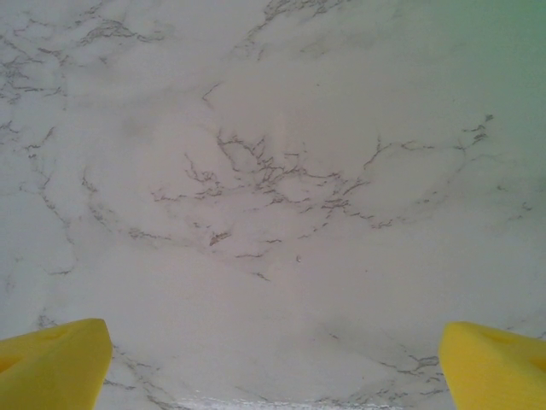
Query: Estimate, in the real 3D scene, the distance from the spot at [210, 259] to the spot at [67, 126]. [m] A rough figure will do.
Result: approximately 0.14 m
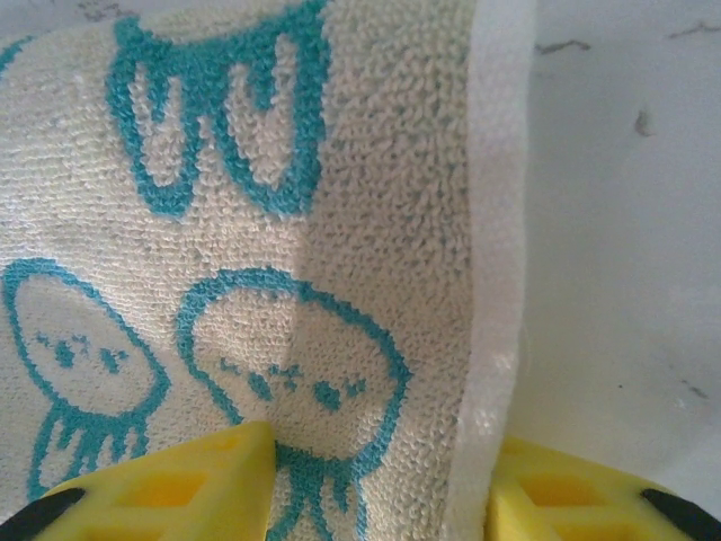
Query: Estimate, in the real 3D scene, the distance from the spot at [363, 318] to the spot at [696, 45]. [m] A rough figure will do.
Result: approximately 0.06 m
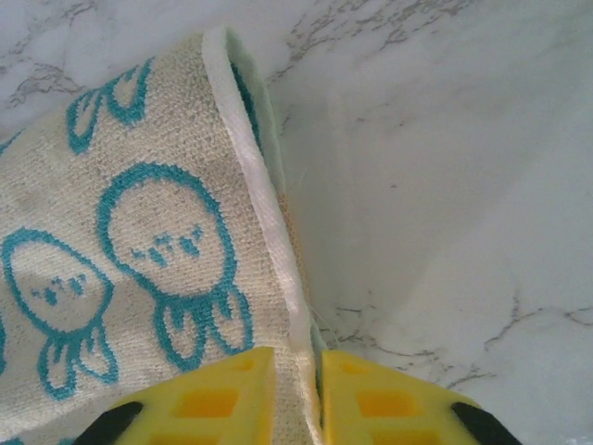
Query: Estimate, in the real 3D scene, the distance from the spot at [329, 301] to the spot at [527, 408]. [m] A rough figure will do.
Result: approximately 0.06 m
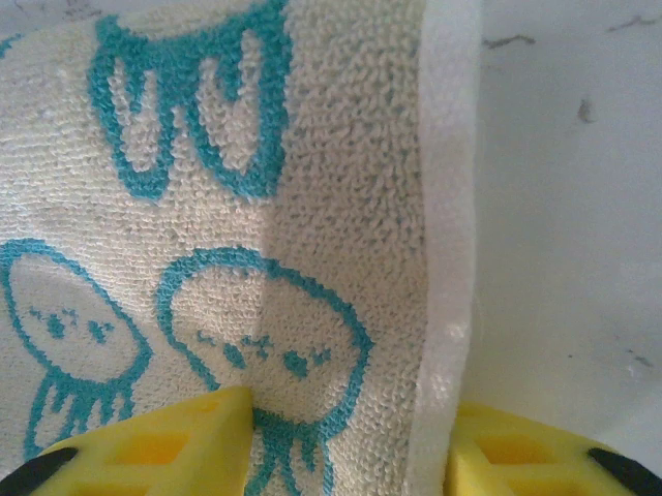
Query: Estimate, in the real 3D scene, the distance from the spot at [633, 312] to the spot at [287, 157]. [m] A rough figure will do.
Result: approximately 0.07 m
